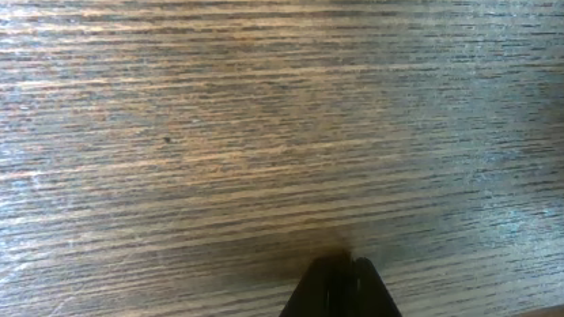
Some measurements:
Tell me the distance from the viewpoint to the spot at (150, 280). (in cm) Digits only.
9.1
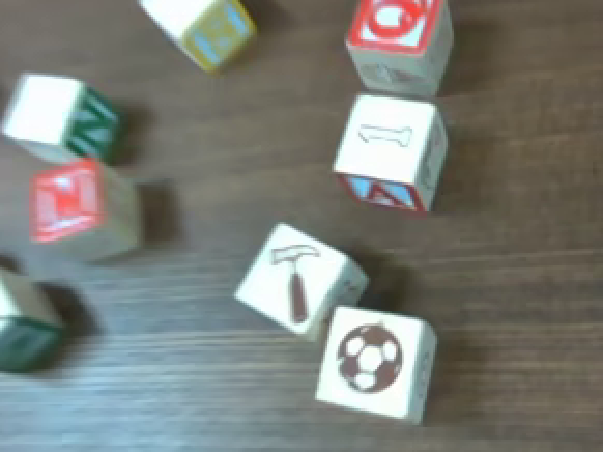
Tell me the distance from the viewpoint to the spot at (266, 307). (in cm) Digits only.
22.6
